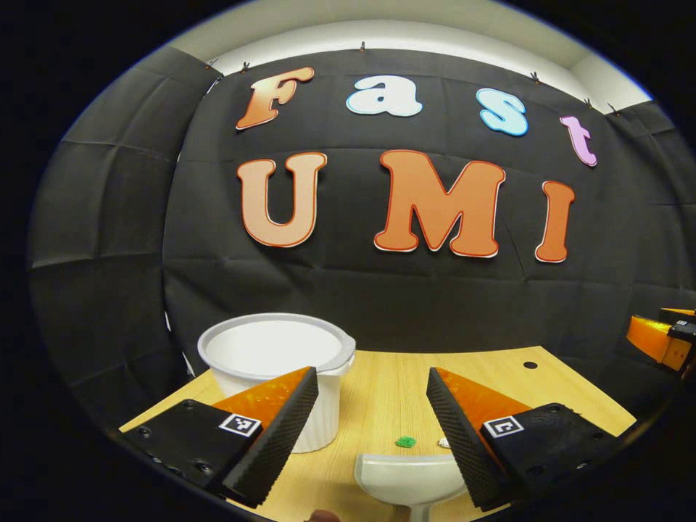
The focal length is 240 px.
Question: Tell me how far into the scene point (468,191) sits, measured from the camera. In mm, please. Just the number.
Answer: 525

Question: ok so point (311,281) and the wooden desk at pixel (380,391), which one is further away from the camera in this shot
Answer: point (311,281)

Question: Estimate depth: point (431,108). In mm, please. Just the number.
Answer: 504

Question: Judging from the image, how far is point (431,108) from point (311,281) (mm)? Just the number.
Answer: 686

Question: Can you tell how far point (448,167) is from the camera (mm)? Just the number.
Answer: 529

Question: How far does point (470,173) lie from the point of view of this shot (mm)? Just the number.
Answer: 515

